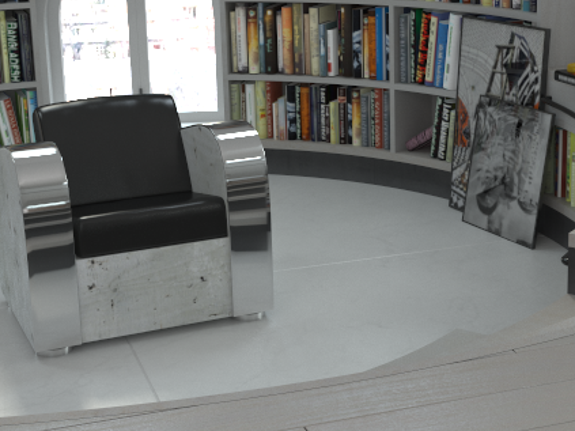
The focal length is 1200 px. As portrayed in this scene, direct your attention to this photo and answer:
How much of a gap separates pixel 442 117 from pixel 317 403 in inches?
148

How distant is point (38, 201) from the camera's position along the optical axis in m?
3.75

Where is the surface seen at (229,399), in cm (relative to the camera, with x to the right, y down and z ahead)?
(-9, 29, 191)

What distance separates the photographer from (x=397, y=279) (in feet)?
14.8

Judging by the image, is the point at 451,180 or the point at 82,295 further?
the point at 451,180

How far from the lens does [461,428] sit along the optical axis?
5.83 feet

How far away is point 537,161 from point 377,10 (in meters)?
1.28

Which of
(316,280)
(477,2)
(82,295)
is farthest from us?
(477,2)

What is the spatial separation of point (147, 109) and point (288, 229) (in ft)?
3.44

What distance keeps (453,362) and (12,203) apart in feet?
7.31

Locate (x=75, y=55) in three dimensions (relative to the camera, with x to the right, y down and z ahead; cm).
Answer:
(-531, -403, 3018)

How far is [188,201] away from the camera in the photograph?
4.00 metres

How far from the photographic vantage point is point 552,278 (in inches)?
176

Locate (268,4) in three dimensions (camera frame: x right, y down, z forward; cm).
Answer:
(-10, -106, 600)

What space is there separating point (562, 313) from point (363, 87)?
290cm

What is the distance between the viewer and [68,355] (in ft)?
12.8

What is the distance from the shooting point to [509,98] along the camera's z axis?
4978mm

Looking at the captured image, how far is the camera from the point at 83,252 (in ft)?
12.6

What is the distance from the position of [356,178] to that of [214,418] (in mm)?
4121

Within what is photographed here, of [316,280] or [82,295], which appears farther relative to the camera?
[316,280]

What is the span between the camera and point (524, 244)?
484 centimetres

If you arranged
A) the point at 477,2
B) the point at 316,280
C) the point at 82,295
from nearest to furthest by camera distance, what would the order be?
the point at 82,295
the point at 316,280
the point at 477,2

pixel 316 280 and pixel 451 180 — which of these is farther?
pixel 451 180
